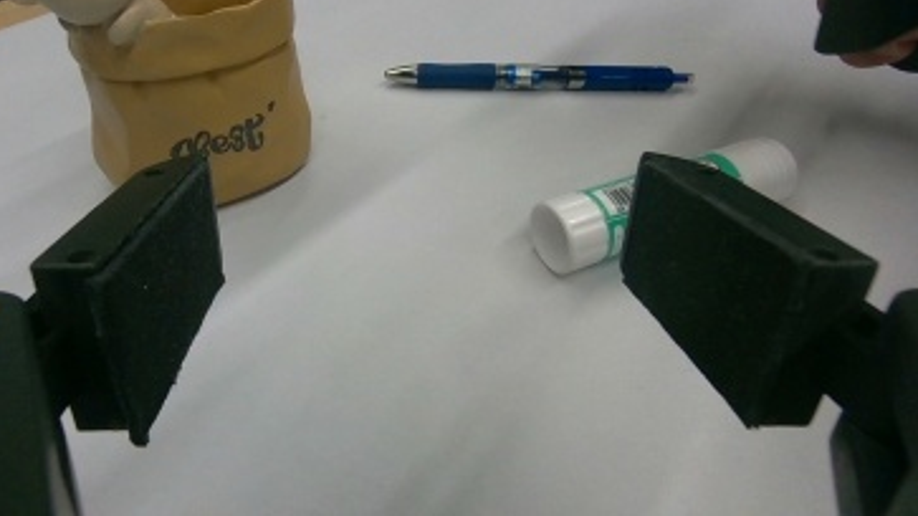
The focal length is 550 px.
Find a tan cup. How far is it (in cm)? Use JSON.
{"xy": [195, 92], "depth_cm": 17.8}
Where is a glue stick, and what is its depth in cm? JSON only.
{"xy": [580, 218], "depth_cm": 17.6}
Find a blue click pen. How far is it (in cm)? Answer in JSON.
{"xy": [479, 77], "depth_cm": 26.8}
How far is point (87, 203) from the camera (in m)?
0.221
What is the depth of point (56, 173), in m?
0.234
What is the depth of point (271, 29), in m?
0.181
